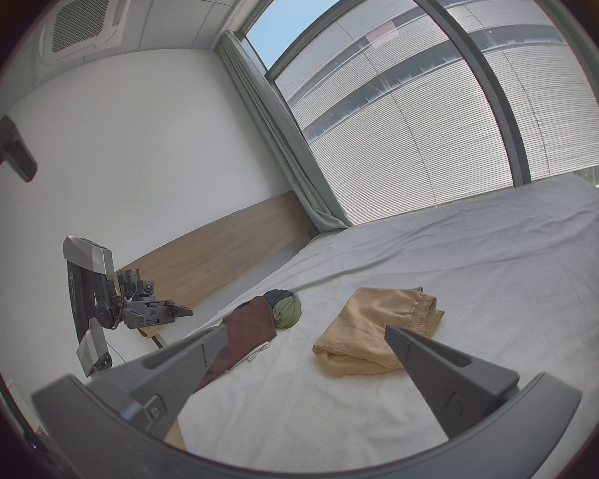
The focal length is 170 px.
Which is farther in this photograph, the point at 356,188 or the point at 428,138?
the point at 356,188

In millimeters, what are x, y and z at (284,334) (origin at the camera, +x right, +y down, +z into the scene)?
(-51, 309, 512)

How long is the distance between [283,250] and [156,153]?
116.7 centimetres

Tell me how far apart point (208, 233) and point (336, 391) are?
3.439 feet

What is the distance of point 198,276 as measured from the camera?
91.5cm

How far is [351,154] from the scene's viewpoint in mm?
1171

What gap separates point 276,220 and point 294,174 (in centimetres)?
42.2

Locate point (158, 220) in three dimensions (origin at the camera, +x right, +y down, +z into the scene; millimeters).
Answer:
(-847, -116, 857)

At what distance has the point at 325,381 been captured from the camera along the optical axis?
29.7cm

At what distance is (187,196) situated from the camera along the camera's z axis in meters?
0.99

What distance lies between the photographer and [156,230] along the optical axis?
837mm

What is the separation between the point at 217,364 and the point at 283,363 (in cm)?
23.3

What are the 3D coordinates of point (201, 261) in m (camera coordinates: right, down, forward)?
(-0.592, 0.132, 0.948)

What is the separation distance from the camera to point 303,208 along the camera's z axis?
1566mm

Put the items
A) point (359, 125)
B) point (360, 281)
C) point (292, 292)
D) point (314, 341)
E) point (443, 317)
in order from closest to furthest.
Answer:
1. point (443, 317)
2. point (314, 341)
3. point (360, 281)
4. point (292, 292)
5. point (359, 125)

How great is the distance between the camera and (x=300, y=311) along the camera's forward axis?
0.59 metres

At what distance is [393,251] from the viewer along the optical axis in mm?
672

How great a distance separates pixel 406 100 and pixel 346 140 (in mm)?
508

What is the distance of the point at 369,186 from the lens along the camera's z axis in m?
1.19

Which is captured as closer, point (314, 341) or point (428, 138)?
point (314, 341)

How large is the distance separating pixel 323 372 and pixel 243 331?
33.3 centimetres

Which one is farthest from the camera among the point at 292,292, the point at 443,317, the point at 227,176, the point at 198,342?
the point at 227,176

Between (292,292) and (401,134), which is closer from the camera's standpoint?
(292,292)
